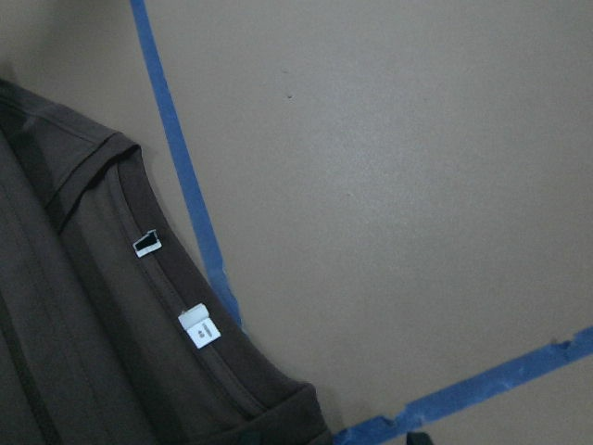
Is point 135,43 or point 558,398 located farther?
point 135,43

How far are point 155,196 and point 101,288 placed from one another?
0.058 metres

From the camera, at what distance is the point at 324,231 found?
0.727 feet

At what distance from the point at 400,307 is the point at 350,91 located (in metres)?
0.135

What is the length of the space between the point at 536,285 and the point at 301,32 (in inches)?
8.27

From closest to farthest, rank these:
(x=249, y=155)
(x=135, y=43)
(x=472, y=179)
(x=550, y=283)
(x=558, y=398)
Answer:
1. (x=558, y=398)
2. (x=550, y=283)
3. (x=472, y=179)
4. (x=249, y=155)
5. (x=135, y=43)

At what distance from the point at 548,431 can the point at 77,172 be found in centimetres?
27.2

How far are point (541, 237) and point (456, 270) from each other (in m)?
0.045

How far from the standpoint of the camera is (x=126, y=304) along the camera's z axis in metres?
0.215

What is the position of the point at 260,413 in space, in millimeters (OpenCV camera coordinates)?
(-16, 83, 185)

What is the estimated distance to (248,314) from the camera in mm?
207

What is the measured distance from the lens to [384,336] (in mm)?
195

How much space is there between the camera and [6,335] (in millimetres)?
215

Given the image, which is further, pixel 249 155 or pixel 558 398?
pixel 249 155

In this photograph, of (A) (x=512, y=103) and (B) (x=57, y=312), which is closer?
(B) (x=57, y=312)

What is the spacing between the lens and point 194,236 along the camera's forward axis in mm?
229

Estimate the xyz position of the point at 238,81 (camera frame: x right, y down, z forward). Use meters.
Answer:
(-0.038, -0.090, 0.275)

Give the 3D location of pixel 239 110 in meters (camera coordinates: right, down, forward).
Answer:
(-0.036, -0.068, 0.264)

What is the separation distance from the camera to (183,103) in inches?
10.71

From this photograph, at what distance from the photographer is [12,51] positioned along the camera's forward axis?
0.315 metres

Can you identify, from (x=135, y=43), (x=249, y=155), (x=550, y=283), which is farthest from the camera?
(x=135, y=43)

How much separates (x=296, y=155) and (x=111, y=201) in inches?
4.26

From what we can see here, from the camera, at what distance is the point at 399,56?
0.269 m
